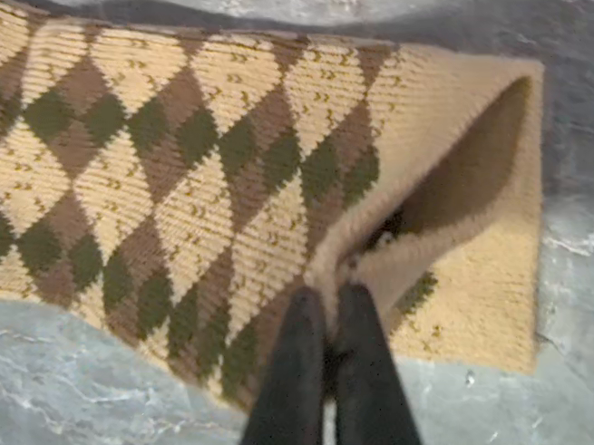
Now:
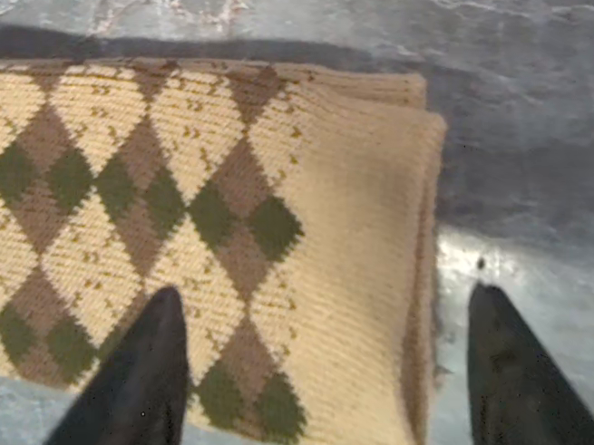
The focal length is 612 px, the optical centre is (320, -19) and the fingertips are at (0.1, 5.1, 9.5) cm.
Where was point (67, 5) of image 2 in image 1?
out of view
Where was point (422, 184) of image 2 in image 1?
[526, 159]
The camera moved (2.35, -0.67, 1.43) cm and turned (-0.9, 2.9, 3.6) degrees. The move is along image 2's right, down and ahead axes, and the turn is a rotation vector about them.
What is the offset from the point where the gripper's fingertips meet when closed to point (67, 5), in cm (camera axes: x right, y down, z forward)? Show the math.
Same point in image 1: out of view, so can't triangulate
Estimated depth ≈ 16.0 cm
Right of the camera = (x - centre x) * depth / focal length = (67 - 320) * 16.0 / 612 = -6.6 cm
Down from the camera = (y - centre y) * depth / focal length = (5 - (-19)) * 16.0 / 612 = 0.6 cm
From the fingertips = (right, down, depth) - fingertips = (-6.6, 0.6, 16.0) - (0.1, 5.1, 9.5) = (-6.7, -4.5, 6.5) cm
Is that point where the fingertips would close? no
